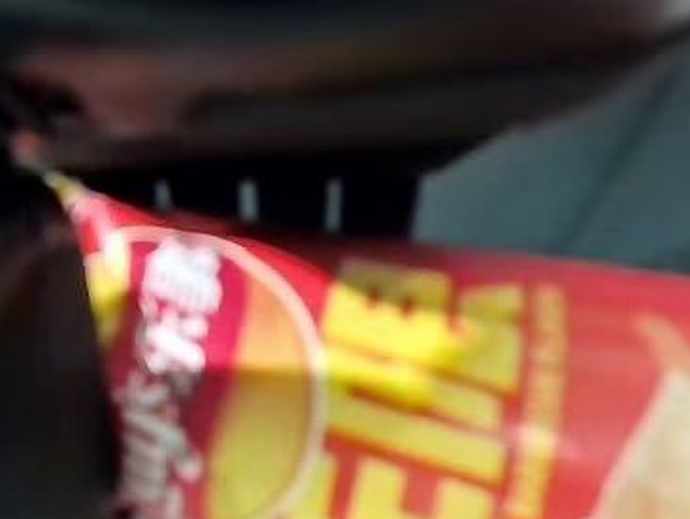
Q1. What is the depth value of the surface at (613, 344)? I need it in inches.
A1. Roughly 3 inches.

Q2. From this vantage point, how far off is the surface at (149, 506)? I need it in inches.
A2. Roughly 3 inches.

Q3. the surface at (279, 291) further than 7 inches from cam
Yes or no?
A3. No.

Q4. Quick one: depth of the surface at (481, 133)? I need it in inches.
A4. Roughly 3 inches.

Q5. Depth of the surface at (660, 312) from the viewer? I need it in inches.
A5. Roughly 4 inches.

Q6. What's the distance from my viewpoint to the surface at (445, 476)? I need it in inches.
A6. Roughly 3 inches.

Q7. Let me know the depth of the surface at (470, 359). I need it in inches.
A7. Roughly 3 inches.

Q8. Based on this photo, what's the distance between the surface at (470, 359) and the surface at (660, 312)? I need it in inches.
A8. Roughly 1 inch.

